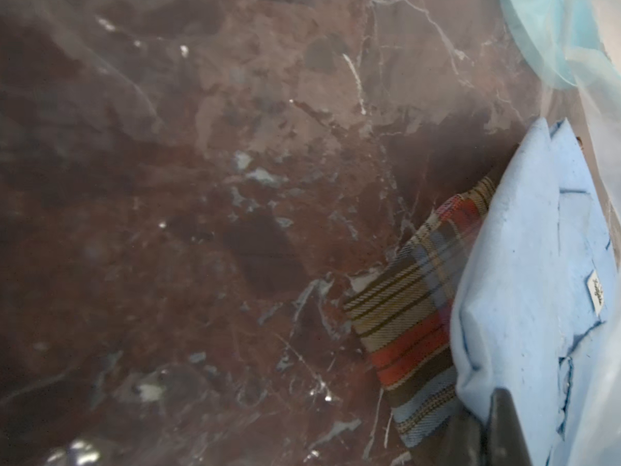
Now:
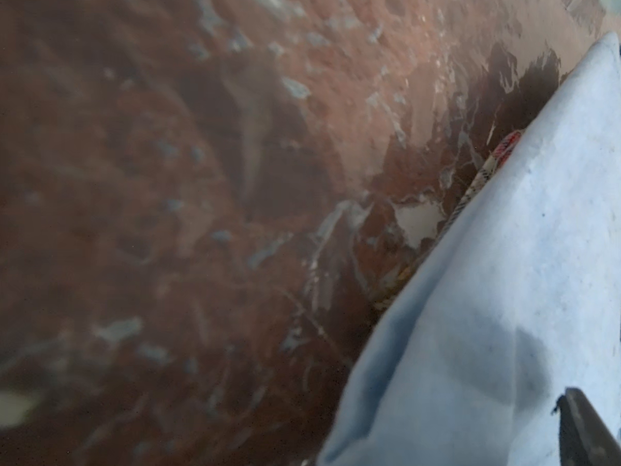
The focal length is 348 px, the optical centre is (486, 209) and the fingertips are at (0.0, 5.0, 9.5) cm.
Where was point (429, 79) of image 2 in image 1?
[375, 192]
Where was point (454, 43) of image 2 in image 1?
[394, 163]
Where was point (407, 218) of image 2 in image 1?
[359, 284]
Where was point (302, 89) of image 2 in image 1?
[287, 221]
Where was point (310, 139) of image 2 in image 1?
[292, 248]
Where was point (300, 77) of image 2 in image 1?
[286, 215]
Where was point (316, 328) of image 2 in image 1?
[298, 356]
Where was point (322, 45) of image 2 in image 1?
[299, 193]
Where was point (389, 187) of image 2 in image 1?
[346, 267]
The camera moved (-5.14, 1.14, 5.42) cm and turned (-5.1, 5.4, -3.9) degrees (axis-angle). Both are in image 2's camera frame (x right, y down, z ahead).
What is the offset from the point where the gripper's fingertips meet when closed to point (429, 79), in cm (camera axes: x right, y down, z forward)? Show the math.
Same point in image 1: (375, 192)
Lens distortion: small
Without the rotation = (375, 192) rotated by (5.1, -5.4, 3.9) degrees = (339, 151)
Disparity in x = 339 - 429 = -90 px
Pixels from centre = 339 - 486 = -147 px
Depth = (focal length · move right - pixels from centre · move ahead) / disparity = (348 · (-5.14) - (-147) · 5.42) / (-90) = (-1788.72 - (-796.74)) / (-90) = -991.98 / (-90) = 11.0 cm
Right of the camera ≈ -1.8 cm
Down from the camera ≈ -3.8 cm
Offset = (right, down, depth) - fingertips = (-1.8, -3.8, 11.0) - (0.0, 5.0, 9.5) = (-1.8, -8.8, 1.5) cm
If I closed now, would that point be between the fingertips? no
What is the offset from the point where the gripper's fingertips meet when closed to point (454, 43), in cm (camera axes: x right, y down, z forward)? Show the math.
Same point in image 1: (394, 163)
Lens distortion: small
Without the rotation = (394, 163) rotated by (5.1, -5.4, 3.9) degrees = (361, 121)
Disparity in x = 361 - 454 = -93 px
Pixels from centre = 361 - 486 = -125 px
Depth = (focal length · move right - pixels from centre · move ahead) / disparity = (348 · (-5.14) - (-125) · 5.42) / (-93) = (-1788.72 - (-677.5)) / (-93) = -1111.22 / (-93) = 11.9 cm
Right of the camera ≈ -1.1 cm
Down from the camera ≈ -5.3 cm
Offset = (right, down, depth) - fingertips = (-1.1, -5.3, 11.9) - (0.0, 5.0, 9.5) = (-1.1, -10.3, 2.4) cm
If I closed now, would that point be between the fingertips? no
